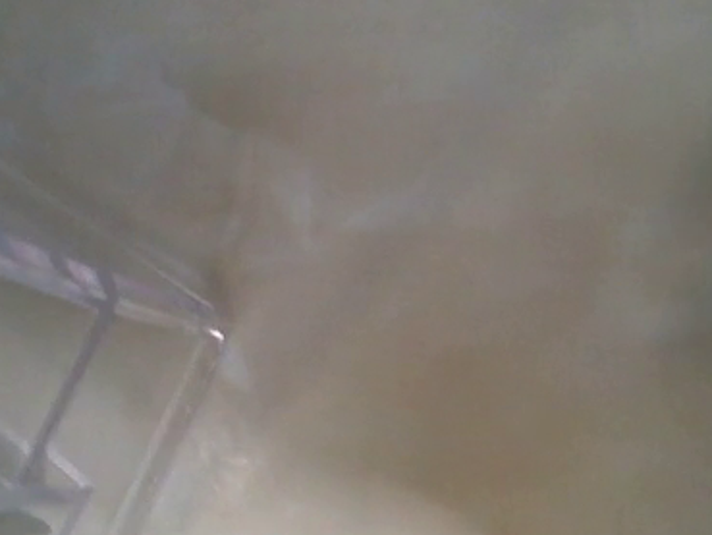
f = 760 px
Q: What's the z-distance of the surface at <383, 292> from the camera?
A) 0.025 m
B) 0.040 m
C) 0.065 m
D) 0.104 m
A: D) 0.104 m
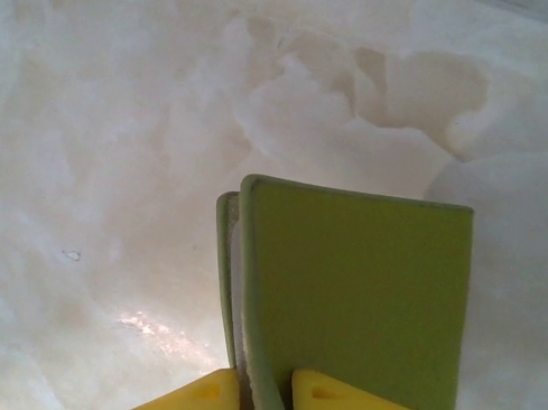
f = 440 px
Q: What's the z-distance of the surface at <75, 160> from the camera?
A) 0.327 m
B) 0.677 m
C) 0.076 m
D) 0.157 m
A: D) 0.157 m
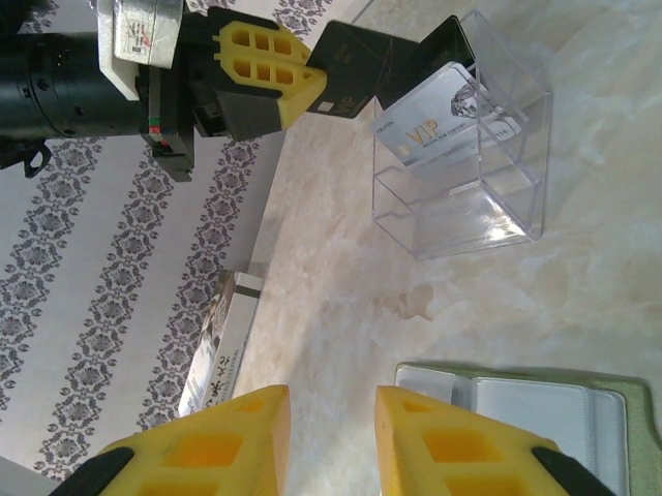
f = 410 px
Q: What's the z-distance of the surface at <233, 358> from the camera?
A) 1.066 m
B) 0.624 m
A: B) 0.624 m
